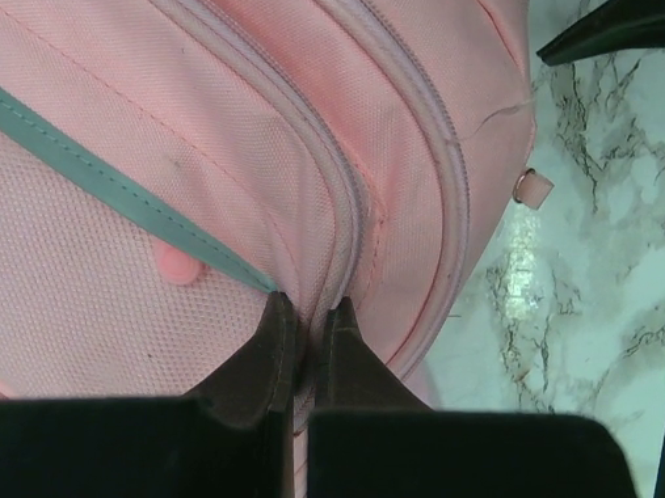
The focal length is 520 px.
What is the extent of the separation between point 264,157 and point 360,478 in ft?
0.378

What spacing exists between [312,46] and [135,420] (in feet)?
0.407

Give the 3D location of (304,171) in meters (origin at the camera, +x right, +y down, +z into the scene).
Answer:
(-0.007, -0.020, 0.135)

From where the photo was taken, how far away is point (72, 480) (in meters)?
0.031

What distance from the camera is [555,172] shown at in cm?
28.8

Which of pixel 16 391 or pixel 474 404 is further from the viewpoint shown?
pixel 474 404

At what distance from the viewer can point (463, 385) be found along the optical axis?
1.045ft

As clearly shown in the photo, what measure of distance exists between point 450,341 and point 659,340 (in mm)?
124

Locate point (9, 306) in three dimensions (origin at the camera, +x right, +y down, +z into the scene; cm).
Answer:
(-9.5, 1.7, 15.1)

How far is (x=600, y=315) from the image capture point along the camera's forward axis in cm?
30.2

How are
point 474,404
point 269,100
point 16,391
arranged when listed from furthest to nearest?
point 474,404 → point 16,391 → point 269,100

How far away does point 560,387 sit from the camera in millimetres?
313

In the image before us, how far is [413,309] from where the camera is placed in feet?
0.511

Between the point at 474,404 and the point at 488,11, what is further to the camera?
the point at 474,404

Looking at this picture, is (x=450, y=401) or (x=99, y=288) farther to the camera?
(x=450, y=401)

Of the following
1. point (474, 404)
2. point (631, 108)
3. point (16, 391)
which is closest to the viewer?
point (16, 391)

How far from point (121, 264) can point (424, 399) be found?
0.231m

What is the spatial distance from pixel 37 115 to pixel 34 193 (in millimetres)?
22

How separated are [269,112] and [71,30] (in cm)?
6.2

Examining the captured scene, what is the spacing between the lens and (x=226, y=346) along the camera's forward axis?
0.145 metres

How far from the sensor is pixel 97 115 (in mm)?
144

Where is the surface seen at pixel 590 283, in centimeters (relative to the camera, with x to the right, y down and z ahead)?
(15.2, 2.0, 29.9)

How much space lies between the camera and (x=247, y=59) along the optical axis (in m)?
0.133
